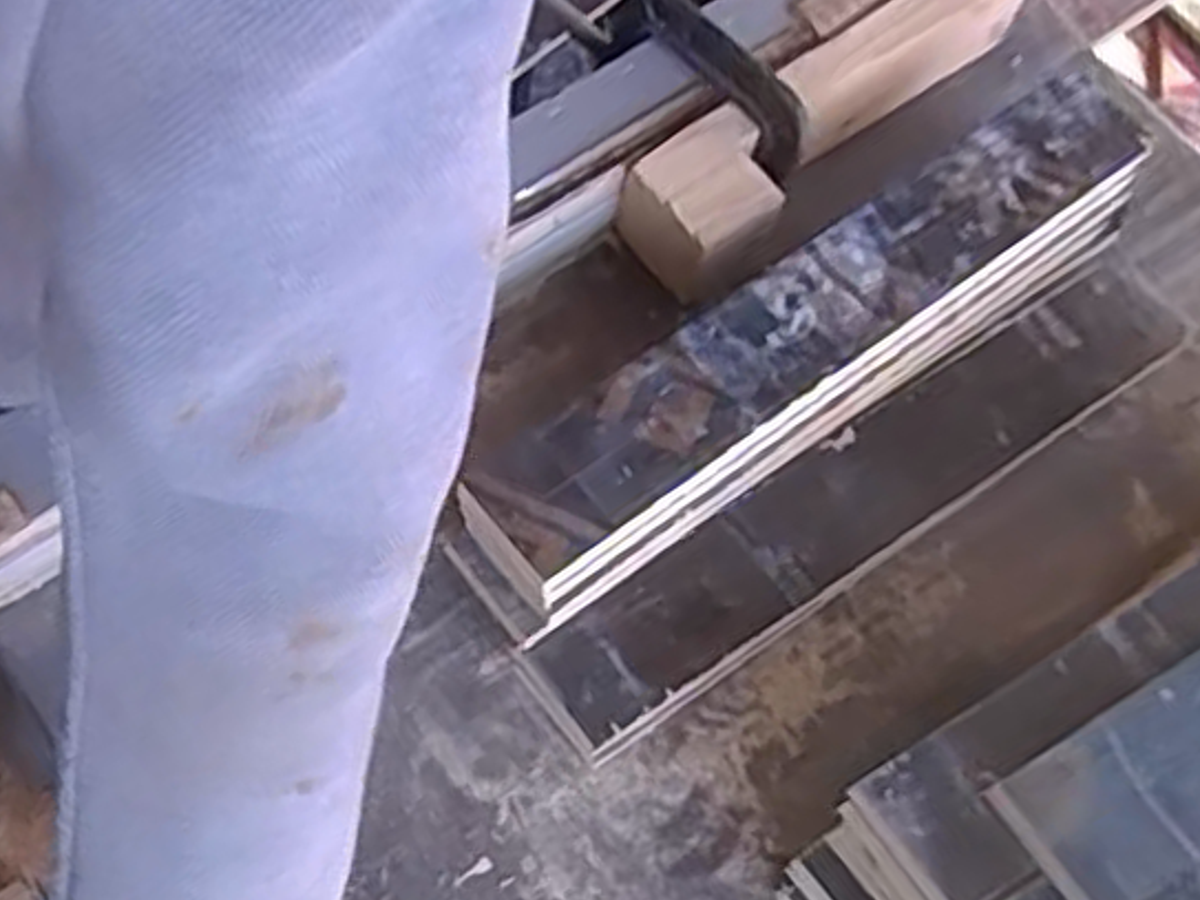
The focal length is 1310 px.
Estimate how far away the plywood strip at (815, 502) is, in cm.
66.0
